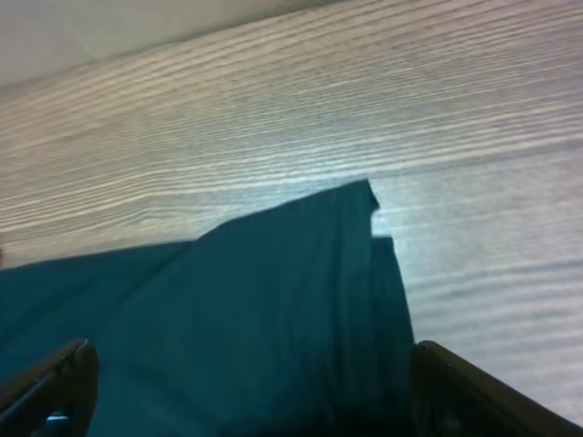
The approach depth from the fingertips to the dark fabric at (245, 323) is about 0.170 m.
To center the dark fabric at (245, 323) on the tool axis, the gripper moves 0.005 m left and 0.129 m down.
